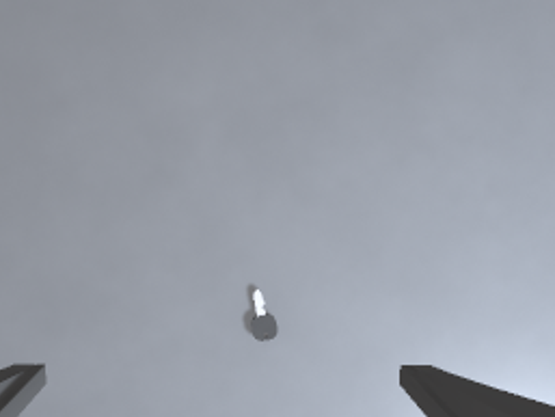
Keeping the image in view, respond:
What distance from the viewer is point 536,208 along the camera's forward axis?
14.20 inches

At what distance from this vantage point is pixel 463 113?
1.155ft

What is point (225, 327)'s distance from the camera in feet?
1.10

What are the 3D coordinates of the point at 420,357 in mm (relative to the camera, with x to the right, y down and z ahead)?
(108, 116, 353)

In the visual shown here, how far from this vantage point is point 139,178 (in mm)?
324

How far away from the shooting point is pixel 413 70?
1.137 feet

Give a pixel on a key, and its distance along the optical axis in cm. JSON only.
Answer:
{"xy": [262, 320], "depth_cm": 33.4}

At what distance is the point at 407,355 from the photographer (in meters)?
0.35

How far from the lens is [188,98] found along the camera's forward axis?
328mm

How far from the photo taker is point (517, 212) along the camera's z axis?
359mm

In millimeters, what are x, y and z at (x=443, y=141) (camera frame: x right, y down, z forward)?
(121, -48, 351)
